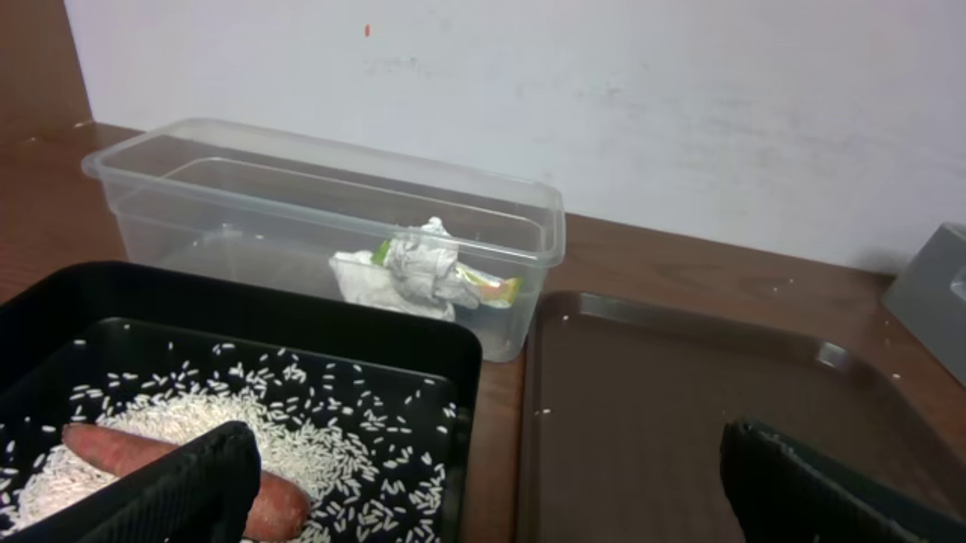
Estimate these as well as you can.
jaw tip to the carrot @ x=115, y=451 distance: 22.4 centimeters
